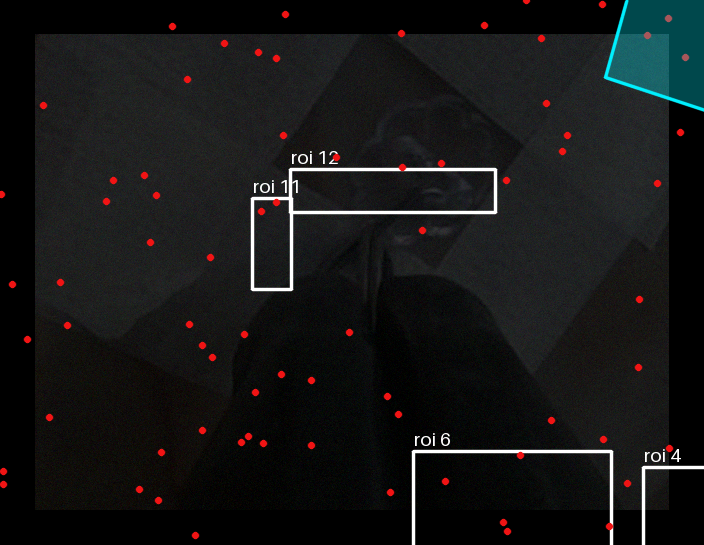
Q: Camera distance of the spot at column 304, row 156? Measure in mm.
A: 112 mm or so.
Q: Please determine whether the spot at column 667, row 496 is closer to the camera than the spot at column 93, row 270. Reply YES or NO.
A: NO
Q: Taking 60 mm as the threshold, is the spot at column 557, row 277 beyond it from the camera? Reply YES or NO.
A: YES
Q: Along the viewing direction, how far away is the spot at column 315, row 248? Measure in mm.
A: I'd say 120 mm.
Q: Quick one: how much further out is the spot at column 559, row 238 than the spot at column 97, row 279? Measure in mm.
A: It's 32 mm farther away.
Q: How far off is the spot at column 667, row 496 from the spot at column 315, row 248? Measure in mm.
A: About 118 mm apart.
